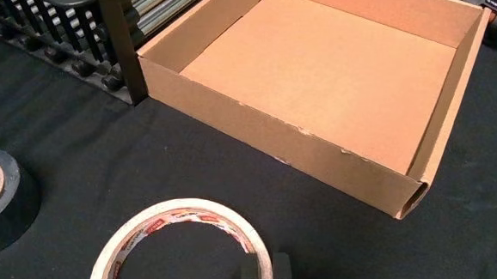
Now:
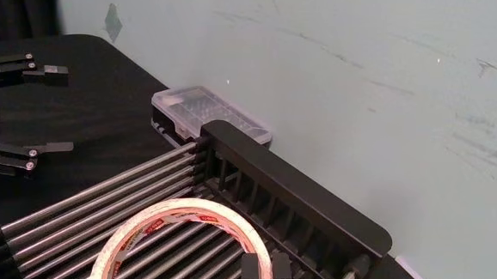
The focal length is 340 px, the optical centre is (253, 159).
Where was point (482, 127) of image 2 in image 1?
out of view
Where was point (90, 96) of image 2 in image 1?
out of view
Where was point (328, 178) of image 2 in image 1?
out of view
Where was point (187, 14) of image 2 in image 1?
out of view
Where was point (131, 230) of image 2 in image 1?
moved
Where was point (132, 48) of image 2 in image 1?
out of view
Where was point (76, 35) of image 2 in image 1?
out of view
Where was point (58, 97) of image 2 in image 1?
out of view
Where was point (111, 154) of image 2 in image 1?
out of view
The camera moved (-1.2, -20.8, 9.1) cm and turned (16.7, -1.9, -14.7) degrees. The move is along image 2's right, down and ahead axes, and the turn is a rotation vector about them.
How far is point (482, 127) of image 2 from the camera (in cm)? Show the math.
Same point in image 1: out of view, so can't triangulate
Depth by eye ≈ 26.7 cm
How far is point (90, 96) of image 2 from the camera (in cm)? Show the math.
Same point in image 1: out of view, so can't triangulate
Depth by eye ≈ 53.4 cm
